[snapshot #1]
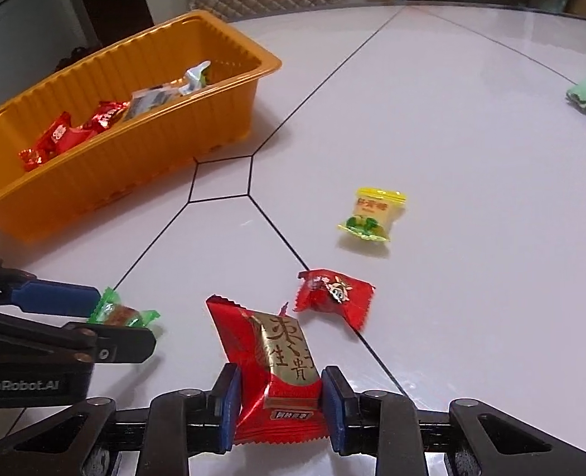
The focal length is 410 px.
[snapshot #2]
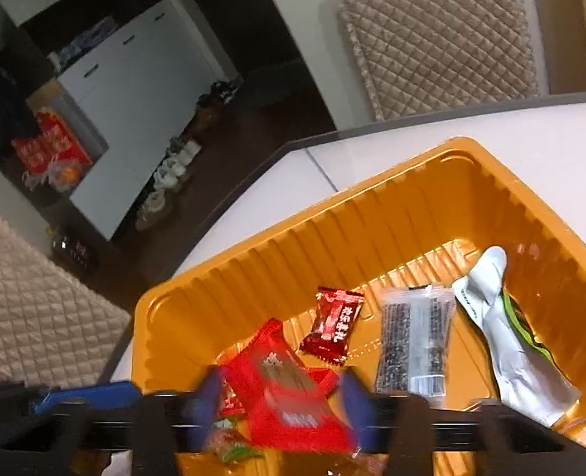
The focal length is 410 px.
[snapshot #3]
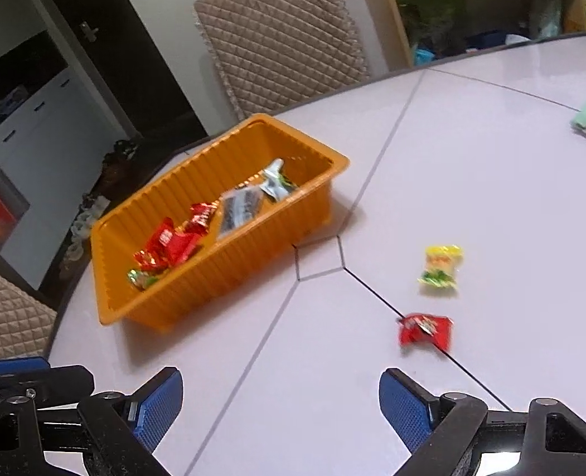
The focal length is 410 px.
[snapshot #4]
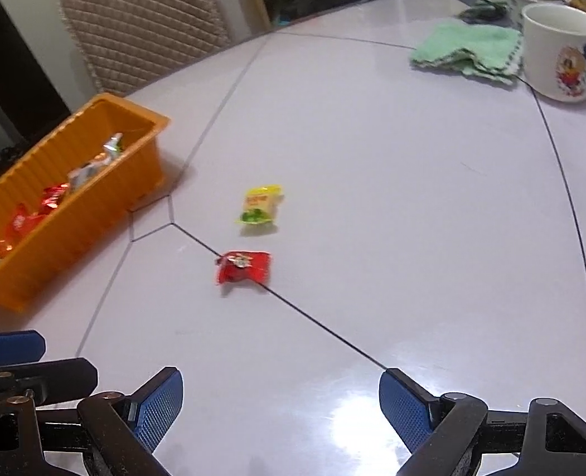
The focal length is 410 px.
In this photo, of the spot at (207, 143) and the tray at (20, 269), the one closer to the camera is the tray at (20, 269).
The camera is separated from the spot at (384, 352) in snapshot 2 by 23 centimeters.
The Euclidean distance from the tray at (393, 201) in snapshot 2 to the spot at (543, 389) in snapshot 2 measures 15 centimeters.
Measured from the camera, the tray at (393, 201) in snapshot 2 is 28 centimeters away.
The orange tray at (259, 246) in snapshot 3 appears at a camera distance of 40 centimeters.
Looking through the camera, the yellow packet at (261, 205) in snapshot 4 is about 34 centimeters away.
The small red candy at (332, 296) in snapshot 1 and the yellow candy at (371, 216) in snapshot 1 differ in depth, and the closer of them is the small red candy.
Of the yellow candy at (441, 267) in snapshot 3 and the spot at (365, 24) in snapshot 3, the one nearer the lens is the yellow candy at (441, 267) in snapshot 3.
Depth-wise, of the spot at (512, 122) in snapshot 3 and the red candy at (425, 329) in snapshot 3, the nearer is the red candy at (425, 329) in snapshot 3.
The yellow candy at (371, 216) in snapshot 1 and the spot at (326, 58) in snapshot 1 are 25 centimeters apart.
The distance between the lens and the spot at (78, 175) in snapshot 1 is 27 centimeters.
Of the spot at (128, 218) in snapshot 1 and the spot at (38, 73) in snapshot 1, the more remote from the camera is the spot at (38, 73) in snapshot 1.
